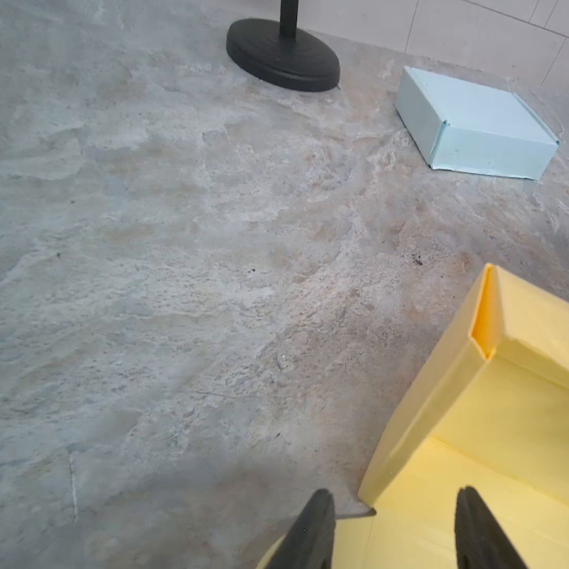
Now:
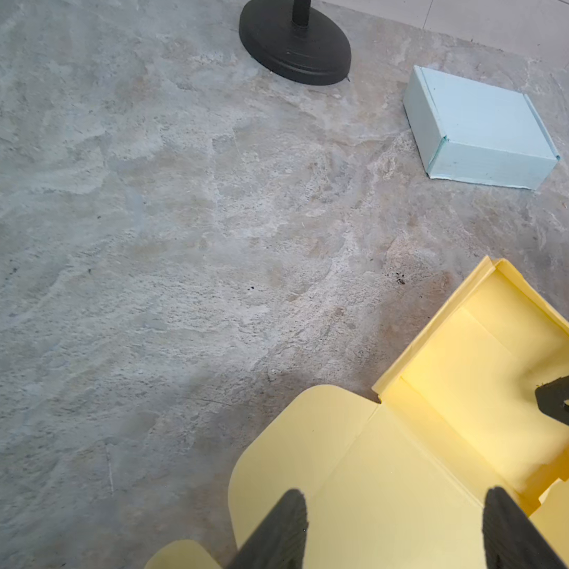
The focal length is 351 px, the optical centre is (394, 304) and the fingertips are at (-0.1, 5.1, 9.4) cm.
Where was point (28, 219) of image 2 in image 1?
out of view
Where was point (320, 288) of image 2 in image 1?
[331, 269]
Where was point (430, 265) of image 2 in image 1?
[446, 246]
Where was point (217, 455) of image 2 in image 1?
[219, 459]
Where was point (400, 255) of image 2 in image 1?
[413, 237]
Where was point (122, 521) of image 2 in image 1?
[88, 555]
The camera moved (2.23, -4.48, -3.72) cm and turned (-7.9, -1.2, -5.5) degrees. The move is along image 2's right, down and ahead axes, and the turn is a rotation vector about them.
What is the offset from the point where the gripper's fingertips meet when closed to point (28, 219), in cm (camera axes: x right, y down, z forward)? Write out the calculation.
Same point in image 1: out of view, so can't triangulate
Depth by eye: about 21.2 cm
Right of the camera: about -22.2 cm
Down from the camera: about -4.9 cm
Offset = (right, down, depth) - fingertips = (-22.2, -4.9, 21.2) - (-0.1, 5.1, 9.4) = (-22.1, -10.0, 11.8) cm
Is that point where the fingertips would close? no
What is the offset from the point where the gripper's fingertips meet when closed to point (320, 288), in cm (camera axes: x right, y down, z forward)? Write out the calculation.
Same point in image 1: (331, 269)
Lens distortion: small
With the camera's turn undone = (331, 269) rotated by (7.9, 1.2, 5.5) degrees = (343, 214)
Parallax in y = 214 - 288 = -74 px
Pixels from centre = 214 - 304 = -90 px
Depth = (focal length * move down - pixels from centre * move ahead) / parallax = (351 * (-4.48) - (-90) * (-3.72)) / (-74) = (-1572.48 - 334.8) / (-74) = -1907.28 / (-74) = 25.8 cm
Right of the camera = (x - centre x) * depth / focal length = (320 - 394) * 25.8 / 351 = -5.4 cm
Down from the camera = (y - centre y) * depth / focal length = (288 - 304) * 25.8 / 351 = -1.2 cm
Offset = (right, down, depth) - fingertips = (-5.4, -1.2, 25.8) - (-0.1, 5.1, 9.4) = (-5.3, -6.3, 16.4) cm
Is that point where the fingertips would close? no
